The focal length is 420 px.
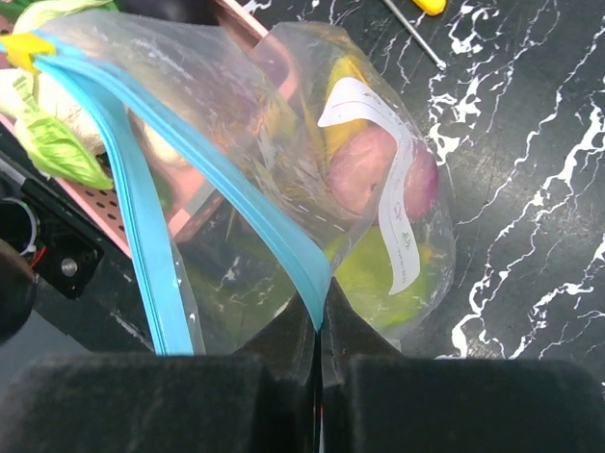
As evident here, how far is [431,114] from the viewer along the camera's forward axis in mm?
357

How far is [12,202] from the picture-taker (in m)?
0.45

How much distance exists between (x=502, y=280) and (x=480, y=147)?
0.382 ft

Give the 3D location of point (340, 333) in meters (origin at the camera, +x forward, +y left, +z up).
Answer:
(0.092, -0.009, -0.024)

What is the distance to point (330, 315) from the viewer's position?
103 mm

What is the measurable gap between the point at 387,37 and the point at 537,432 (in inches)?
15.03

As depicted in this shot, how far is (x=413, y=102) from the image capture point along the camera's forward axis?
1.181 feet

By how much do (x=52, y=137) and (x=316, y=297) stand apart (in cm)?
27.2

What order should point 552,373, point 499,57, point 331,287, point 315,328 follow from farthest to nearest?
point 499,57, point 331,287, point 315,328, point 552,373

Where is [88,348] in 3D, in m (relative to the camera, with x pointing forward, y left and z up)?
(0.477, 0.240, -0.137)

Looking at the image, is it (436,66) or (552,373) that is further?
(436,66)

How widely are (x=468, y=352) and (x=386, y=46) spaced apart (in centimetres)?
28.1

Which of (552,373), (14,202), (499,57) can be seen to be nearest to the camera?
(552,373)

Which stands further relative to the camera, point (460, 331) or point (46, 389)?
point (460, 331)

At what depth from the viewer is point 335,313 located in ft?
0.34

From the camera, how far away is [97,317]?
1.542 feet

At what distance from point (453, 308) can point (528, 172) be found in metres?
0.13

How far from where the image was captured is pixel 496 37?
337 mm

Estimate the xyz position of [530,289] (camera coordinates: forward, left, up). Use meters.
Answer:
(0.347, -0.196, -0.055)

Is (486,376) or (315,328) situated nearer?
(486,376)

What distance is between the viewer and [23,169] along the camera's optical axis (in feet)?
1.62

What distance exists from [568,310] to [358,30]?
11.91 inches

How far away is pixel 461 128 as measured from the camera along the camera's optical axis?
0.35m
